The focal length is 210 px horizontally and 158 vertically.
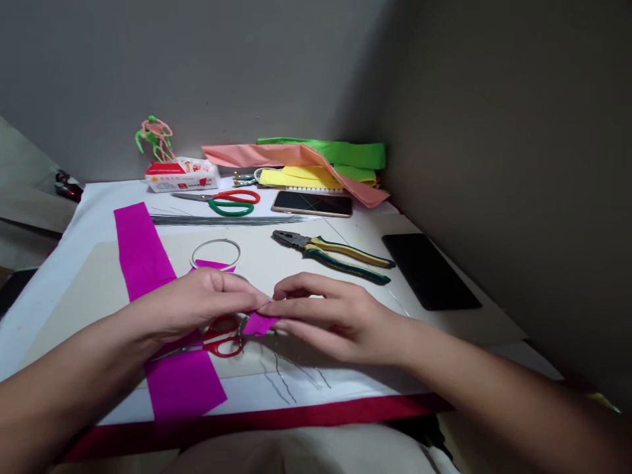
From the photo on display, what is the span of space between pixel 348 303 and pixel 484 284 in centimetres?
28.2

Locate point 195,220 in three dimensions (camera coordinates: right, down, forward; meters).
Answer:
(-0.251, -0.046, 0.389)

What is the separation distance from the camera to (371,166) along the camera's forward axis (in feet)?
1.631

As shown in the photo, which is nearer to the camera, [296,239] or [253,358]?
[253,358]

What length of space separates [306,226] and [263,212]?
0.102 meters

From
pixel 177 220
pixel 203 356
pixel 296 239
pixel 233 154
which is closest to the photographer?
pixel 203 356

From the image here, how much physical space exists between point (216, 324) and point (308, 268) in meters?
0.166

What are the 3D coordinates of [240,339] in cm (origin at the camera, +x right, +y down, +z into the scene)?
(-9.2, 16.9, 23.9)

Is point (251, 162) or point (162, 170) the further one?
point (251, 162)

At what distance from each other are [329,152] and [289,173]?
13.0 centimetres

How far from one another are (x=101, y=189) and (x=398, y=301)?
751 mm

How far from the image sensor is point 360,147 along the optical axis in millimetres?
500

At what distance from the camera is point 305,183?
504 mm

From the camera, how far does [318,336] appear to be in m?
0.171

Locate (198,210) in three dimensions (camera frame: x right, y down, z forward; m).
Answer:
(-0.259, -0.081, 0.413)

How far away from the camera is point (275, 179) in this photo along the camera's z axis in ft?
1.628

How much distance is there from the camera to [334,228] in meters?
0.403

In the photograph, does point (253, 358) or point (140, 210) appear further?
point (140, 210)

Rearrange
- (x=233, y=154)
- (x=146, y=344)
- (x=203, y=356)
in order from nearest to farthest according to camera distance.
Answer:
(x=146, y=344)
(x=203, y=356)
(x=233, y=154)

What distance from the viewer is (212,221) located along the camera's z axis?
1.289ft

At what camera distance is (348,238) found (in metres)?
0.387

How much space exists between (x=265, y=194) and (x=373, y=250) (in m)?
0.286

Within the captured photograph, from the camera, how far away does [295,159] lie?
0.523 meters
